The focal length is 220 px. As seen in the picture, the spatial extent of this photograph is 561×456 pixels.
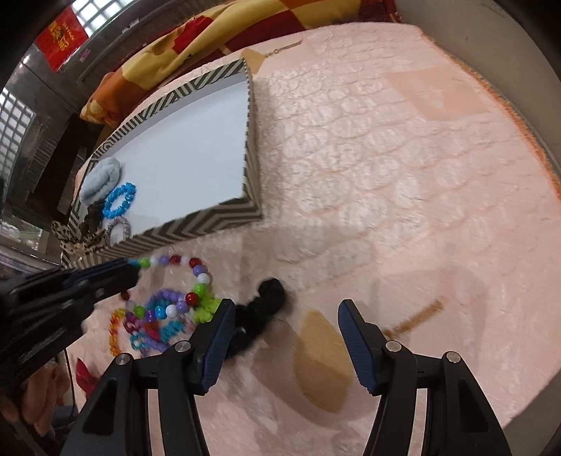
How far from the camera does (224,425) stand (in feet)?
0.400

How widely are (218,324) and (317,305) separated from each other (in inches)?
2.59

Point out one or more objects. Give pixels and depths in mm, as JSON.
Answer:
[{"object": "black scrunchie", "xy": [259, 316], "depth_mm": 133}]

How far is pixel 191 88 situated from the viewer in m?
0.219

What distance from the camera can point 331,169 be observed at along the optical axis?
0.518 ft

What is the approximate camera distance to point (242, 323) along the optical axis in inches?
5.22

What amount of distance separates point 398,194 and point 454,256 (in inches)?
2.44

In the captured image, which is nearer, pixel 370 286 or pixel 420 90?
pixel 370 286

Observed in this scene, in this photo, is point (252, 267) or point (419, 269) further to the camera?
point (252, 267)

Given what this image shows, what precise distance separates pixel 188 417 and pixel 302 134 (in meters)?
0.203

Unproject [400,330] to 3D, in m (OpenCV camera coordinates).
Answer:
(0.074, 0.052, 0.114)

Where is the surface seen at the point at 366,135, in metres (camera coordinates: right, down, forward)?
(0.072, -0.097, 0.159)

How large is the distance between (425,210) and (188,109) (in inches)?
12.16

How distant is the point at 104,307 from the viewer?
0.188 metres

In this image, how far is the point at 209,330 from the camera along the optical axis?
88mm

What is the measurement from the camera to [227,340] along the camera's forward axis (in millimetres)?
97

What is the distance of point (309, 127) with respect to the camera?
0.175m

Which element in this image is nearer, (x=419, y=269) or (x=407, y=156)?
(x=419, y=269)
